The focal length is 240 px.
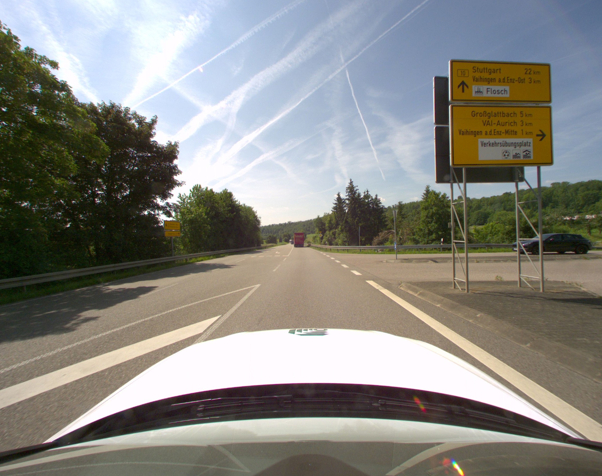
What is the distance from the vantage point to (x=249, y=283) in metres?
8.50

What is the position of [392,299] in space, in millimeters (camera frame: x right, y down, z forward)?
(2277, 1517, 5938)

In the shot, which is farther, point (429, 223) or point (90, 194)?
point (429, 223)

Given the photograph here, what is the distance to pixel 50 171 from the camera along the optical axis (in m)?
12.0

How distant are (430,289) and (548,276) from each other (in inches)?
267

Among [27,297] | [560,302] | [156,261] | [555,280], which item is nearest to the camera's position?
[560,302]

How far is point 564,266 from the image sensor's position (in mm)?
11628

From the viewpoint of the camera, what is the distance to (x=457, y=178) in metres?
6.22

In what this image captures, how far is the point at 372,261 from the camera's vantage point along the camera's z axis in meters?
15.7

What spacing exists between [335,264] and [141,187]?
1356 centimetres

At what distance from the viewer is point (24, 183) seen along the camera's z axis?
10443 millimetres

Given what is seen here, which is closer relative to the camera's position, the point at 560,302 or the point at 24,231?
the point at 560,302

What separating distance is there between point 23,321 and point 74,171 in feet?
26.8

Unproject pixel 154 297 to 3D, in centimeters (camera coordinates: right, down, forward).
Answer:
(-423, 169, 696)

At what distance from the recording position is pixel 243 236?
48.6 meters

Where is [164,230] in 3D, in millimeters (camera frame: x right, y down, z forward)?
(-10641, -569, 18780)

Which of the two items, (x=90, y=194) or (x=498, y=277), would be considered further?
(x=90, y=194)

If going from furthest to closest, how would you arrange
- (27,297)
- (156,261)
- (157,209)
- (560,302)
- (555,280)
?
(157,209) → (156,261) → (27,297) → (555,280) → (560,302)

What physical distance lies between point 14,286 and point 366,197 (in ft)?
156

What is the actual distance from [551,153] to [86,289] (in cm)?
1520

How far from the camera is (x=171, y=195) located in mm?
19586

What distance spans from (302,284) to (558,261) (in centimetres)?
1544

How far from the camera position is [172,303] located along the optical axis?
601 cm
